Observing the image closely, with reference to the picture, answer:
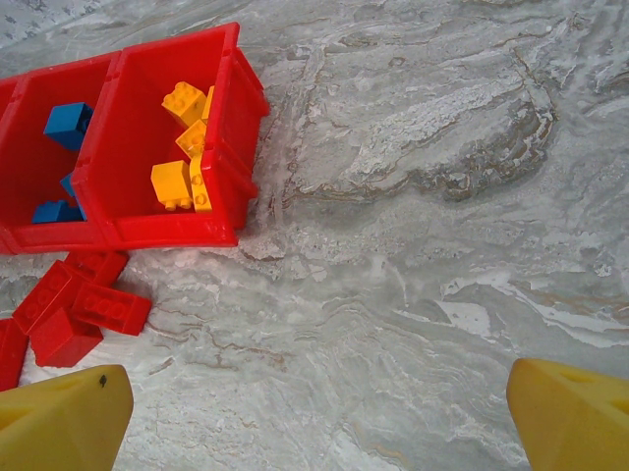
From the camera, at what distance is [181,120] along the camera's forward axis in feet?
1.18

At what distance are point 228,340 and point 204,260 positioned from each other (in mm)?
75

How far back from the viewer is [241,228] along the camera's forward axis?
32.6cm

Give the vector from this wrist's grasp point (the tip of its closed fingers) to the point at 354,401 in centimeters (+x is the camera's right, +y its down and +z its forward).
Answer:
(2.5, 7.6, 16.3)

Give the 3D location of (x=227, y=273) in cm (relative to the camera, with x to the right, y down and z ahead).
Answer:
(-7.4, 3.1, 32.2)

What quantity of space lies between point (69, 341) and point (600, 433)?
35.3cm

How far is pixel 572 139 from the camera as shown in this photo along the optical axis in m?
0.28

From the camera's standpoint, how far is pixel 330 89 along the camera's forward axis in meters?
0.36

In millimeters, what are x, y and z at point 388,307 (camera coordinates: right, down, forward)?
(52, 51, 272)

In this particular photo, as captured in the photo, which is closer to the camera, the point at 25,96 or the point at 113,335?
the point at 113,335

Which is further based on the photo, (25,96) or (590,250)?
(25,96)

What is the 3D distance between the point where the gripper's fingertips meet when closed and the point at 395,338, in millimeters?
181

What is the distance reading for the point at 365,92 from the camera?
1.139 feet

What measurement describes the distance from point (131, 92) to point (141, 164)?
6.4cm

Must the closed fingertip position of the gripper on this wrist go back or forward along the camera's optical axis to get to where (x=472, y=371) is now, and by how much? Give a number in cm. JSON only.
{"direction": "forward", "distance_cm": 14.8}

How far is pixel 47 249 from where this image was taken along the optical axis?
35.2 cm

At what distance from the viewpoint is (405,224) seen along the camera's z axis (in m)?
0.29

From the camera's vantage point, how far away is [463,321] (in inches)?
9.98

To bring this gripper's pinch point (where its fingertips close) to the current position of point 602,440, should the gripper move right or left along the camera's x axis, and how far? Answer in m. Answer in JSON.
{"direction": "right", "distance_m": 0.048}

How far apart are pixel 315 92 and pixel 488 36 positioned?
0.16 meters

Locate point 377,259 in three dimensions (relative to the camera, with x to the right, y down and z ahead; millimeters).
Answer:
(46, 18, 287)

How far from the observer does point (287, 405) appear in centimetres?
26.8

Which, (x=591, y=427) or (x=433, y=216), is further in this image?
(x=433, y=216)

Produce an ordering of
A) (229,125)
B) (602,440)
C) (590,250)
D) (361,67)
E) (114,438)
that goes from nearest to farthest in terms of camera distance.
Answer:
(602,440)
(114,438)
(590,250)
(229,125)
(361,67)

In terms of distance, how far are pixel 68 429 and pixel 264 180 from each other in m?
0.29

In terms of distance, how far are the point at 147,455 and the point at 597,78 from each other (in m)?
0.44

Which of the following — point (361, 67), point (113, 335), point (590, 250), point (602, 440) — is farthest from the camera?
point (361, 67)
